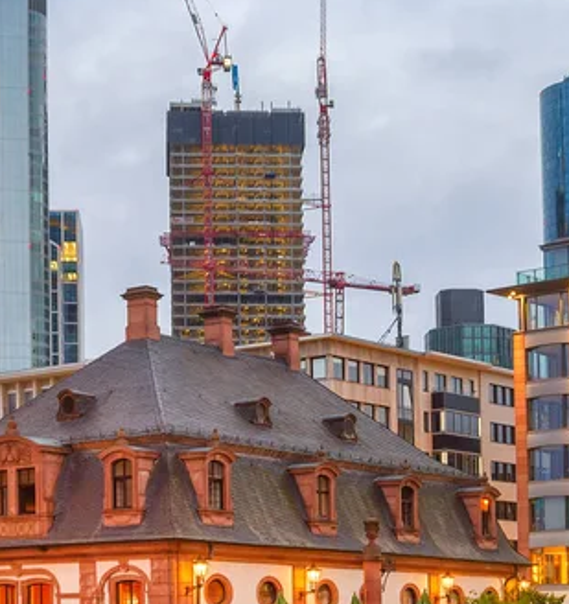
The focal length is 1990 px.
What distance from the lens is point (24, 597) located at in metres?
72.2

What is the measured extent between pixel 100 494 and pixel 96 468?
117 cm

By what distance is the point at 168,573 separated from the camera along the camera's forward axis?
68207 millimetres

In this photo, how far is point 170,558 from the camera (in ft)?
224

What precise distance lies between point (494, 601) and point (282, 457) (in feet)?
42.8

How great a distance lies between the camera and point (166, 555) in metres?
68.4

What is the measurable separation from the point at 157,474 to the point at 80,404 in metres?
5.92

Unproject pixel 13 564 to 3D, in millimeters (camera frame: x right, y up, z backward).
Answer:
(-9805, -9505, -72359)

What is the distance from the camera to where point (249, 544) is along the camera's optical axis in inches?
2816

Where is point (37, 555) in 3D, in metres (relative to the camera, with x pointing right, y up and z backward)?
(-8.84, -9.07, -71.56)

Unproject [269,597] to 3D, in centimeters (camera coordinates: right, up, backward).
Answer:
(-55, -1078, -7325)

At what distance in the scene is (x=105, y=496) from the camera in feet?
231

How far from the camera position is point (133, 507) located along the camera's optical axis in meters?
69.6

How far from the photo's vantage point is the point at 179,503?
6975 centimetres

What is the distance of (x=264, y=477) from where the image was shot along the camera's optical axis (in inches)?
2978

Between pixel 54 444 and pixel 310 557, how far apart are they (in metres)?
10.7

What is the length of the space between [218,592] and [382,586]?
8520mm

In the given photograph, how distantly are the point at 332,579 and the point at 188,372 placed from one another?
971 cm
